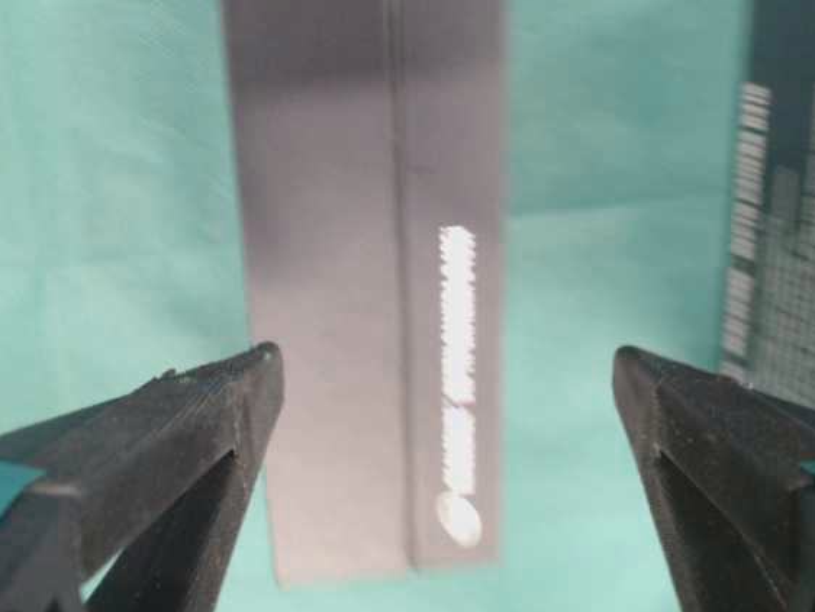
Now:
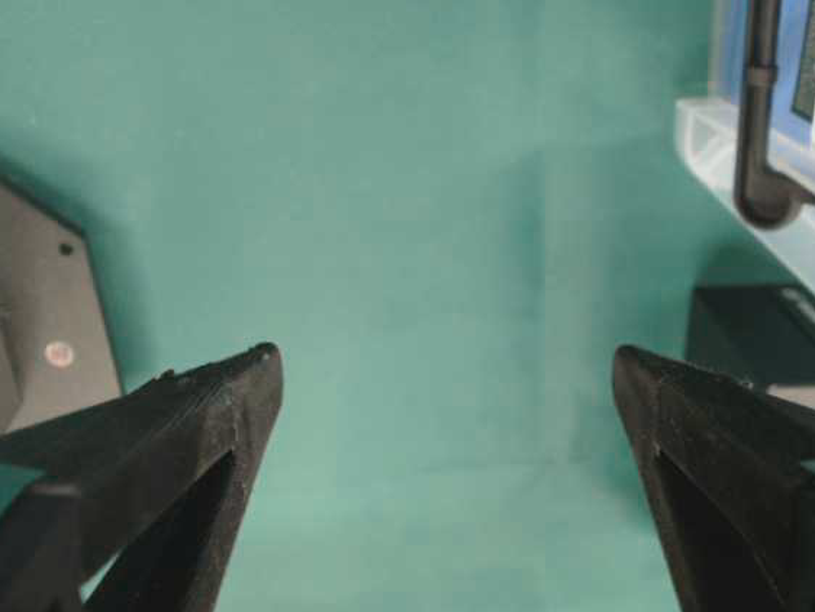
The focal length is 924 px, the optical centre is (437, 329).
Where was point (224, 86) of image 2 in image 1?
out of view
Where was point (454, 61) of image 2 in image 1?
out of view
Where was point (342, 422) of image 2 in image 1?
out of view
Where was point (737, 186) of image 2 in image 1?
out of view
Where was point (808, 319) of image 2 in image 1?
out of view
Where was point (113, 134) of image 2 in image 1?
out of view
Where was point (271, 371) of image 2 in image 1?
on the gripper
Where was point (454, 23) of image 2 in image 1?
out of view
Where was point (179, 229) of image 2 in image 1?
out of view
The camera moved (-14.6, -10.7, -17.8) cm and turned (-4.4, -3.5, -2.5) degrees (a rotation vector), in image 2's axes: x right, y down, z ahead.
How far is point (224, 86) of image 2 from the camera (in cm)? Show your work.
Match in image 1: out of view, so can't triangulate
Estimated depth ≈ 34.9 cm
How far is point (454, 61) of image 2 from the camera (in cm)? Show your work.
Match in image 1: out of view, so can't triangulate
Estimated depth ≈ 35.4 cm
